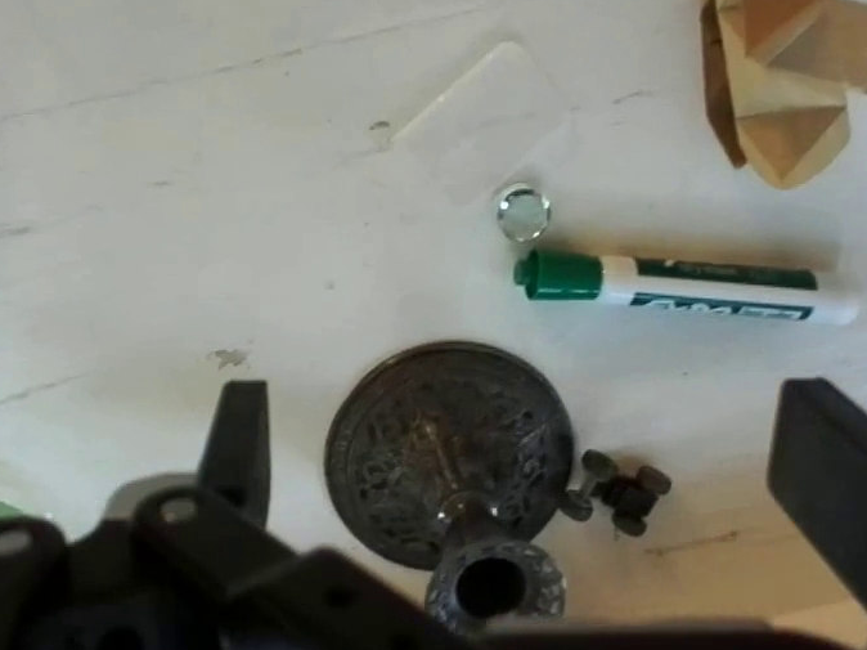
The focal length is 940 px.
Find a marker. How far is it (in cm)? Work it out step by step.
Position in the image: (762, 292)
Edge pixels: (513, 273), (854, 299)
Span in the image = sqrt((854 - 513)^2 + (299 - 273)^2) = 342 px
True span ≈ 11.6 cm
Depth = focal length * true span / span in the image = 940 * 11.6 / 342 = 31.9 cm
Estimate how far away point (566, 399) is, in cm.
35.0
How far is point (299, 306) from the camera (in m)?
0.334
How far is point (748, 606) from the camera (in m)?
0.378
